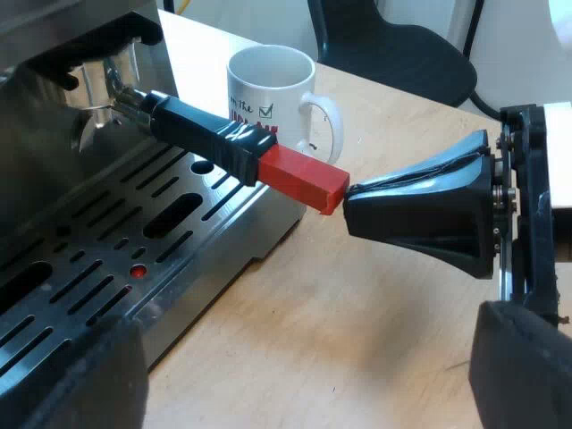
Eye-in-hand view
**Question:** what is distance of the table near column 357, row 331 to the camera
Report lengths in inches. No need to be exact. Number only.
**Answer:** 16

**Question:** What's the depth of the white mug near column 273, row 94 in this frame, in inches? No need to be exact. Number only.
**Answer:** 18

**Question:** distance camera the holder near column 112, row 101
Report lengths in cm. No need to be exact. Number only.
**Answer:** 32

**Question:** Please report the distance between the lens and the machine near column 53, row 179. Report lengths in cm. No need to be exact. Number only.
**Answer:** 39

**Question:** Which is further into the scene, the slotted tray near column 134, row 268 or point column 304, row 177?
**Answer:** slotted tray near column 134, row 268

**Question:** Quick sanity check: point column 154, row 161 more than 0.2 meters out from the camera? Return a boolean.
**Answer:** true

